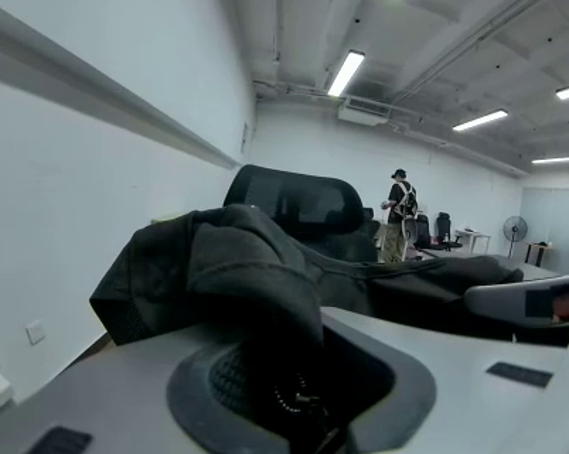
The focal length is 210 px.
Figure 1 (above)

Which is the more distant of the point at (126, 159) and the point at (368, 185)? That's the point at (368, 185).
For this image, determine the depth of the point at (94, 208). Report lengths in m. 0.9 m, roughly.
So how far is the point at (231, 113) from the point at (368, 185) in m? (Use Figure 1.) Somewhere around 3.2 m.
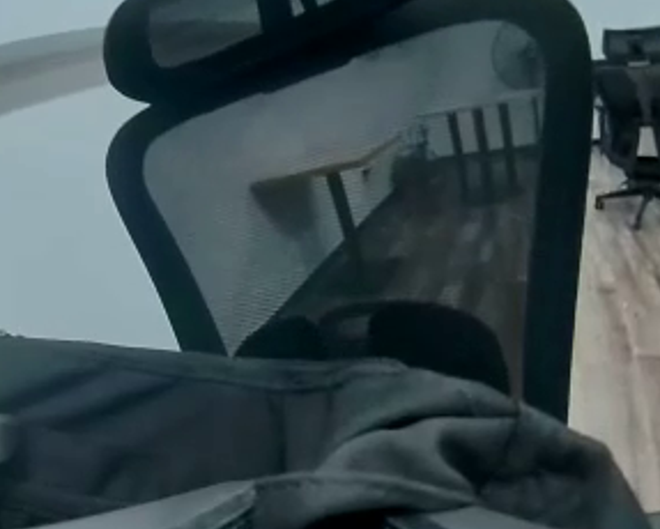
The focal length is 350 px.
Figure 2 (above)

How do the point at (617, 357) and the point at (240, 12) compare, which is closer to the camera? The point at (240, 12) is nearer the lens.
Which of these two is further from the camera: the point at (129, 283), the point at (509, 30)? The point at (129, 283) is the farther one.
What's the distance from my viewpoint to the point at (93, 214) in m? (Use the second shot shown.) Roughly 1.0 m from the viewpoint.
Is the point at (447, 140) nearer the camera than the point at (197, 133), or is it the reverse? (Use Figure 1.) I'd say the point at (197, 133).
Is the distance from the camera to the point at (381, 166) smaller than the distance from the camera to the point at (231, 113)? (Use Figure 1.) no
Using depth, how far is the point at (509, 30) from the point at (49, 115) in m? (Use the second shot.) Close to 1.2 m.
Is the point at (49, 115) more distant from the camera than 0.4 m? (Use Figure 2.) yes
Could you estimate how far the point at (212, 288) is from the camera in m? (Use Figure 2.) Its depth is about 0.4 m.
